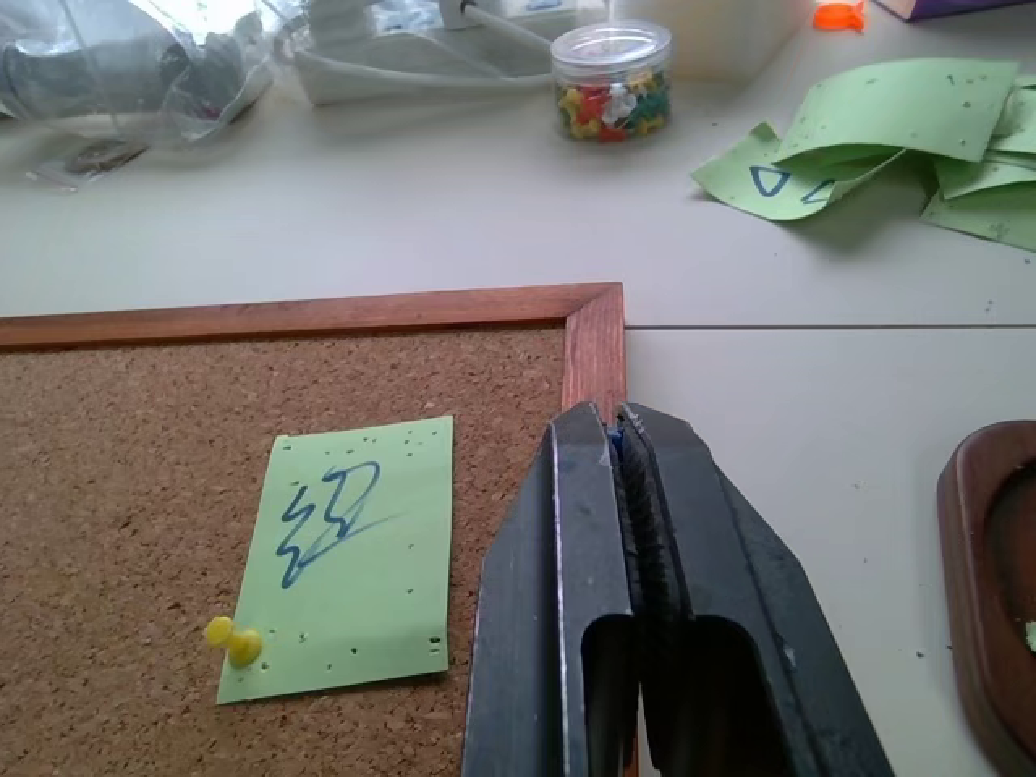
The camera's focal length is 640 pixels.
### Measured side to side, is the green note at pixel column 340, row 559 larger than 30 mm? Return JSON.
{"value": true}

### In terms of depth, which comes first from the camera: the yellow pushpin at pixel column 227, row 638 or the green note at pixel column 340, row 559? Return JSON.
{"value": "yellow pushpin"}

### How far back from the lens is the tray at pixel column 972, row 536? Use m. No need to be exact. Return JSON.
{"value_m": 0.13}

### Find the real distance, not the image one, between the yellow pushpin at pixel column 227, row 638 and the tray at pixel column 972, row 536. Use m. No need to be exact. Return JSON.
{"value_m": 0.16}

